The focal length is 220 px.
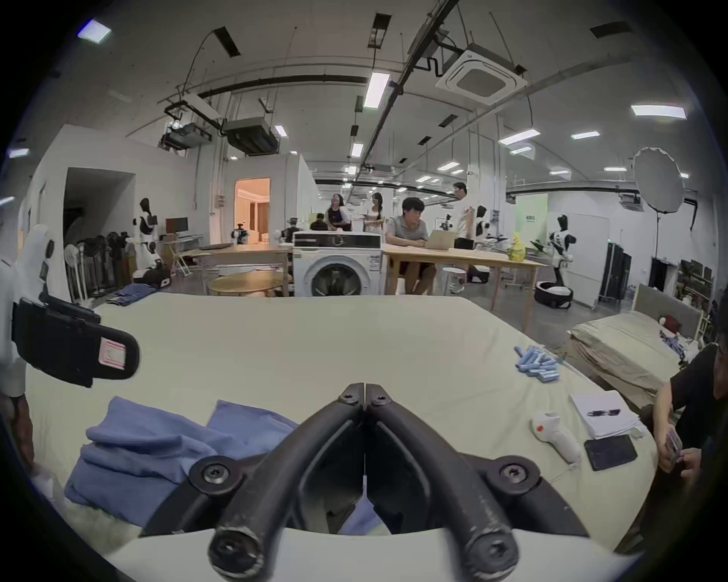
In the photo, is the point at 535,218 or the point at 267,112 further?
the point at 267,112

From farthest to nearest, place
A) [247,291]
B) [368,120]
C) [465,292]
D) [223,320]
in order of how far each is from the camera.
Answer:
[368,120]
[465,292]
[247,291]
[223,320]

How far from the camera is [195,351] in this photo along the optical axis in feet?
1.476

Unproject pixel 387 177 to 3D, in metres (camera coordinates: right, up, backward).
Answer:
(0.938, 4.497, -7.725)

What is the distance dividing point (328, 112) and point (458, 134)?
4.472m

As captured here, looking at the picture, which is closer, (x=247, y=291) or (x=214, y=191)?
(x=247, y=291)

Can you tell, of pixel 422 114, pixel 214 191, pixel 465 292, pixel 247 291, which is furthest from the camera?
pixel 422 114

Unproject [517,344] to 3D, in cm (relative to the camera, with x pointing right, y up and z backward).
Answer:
(51.1, -17.7, -58.7)

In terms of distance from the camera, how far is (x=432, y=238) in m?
1.805

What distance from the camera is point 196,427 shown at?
0.767 feet

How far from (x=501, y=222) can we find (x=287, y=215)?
642.5 centimetres

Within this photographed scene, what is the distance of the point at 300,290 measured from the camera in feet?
4.682

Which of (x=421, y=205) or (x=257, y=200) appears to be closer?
(x=421, y=205)

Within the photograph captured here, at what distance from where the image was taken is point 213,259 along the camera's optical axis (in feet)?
4.455

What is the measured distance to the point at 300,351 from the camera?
0.527 meters

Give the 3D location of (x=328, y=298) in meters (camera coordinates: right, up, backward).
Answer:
(-0.161, -0.032, -0.973)

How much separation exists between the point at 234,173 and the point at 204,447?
22.943ft

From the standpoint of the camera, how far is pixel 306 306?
847mm

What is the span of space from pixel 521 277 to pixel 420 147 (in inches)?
280.99

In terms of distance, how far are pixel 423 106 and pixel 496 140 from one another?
2.541 metres

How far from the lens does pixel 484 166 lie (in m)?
5.150

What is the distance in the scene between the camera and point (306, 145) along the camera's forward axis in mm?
7194

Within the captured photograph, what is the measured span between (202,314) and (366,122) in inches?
339.65
